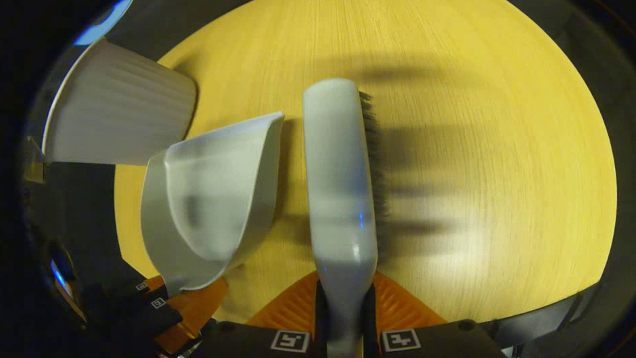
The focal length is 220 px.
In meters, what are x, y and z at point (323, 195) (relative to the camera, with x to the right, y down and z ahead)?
(0.003, 0.010, 0.110)

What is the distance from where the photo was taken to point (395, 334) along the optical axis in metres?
0.059

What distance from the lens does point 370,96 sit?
17.1 centimetres

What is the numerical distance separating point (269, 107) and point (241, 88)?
6.8 cm

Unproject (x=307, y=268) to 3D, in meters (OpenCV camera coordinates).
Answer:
(-0.011, 0.092, 0.181)

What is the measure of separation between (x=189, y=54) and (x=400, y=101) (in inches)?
18.85

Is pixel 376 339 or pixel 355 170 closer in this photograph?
pixel 376 339

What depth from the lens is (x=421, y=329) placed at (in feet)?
0.194

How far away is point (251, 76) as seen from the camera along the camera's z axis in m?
0.237

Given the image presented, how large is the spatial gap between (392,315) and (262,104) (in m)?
0.240

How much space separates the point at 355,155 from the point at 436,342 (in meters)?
0.106

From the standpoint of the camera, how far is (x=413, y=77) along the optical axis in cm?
15.8

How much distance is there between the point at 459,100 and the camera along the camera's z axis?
14.0cm

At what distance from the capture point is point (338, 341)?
98 millimetres

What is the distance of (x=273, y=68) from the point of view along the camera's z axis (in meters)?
0.223

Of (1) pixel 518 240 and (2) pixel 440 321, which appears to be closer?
(2) pixel 440 321

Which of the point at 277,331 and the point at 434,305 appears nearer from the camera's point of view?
the point at 277,331

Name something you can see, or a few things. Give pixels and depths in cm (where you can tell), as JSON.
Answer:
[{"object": "dustpan", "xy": [213, 202]}, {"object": "broom", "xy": [338, 178], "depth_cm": 10.9}, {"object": "white garbage bin", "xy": [115, 117]}]
